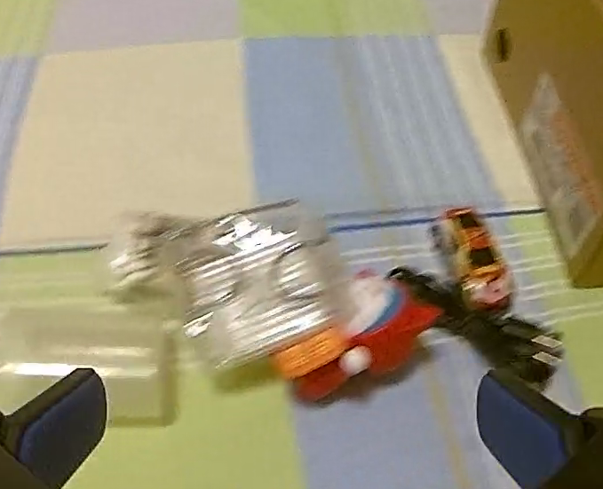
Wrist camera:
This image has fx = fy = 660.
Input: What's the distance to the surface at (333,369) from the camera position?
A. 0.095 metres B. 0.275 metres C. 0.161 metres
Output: B
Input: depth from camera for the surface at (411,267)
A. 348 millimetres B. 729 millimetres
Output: A
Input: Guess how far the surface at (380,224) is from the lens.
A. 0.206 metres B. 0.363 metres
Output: B
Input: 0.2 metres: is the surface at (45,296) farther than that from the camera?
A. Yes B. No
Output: A
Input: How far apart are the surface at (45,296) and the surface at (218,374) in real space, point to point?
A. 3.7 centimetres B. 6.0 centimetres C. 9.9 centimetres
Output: C
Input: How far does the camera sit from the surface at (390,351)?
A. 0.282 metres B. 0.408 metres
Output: A
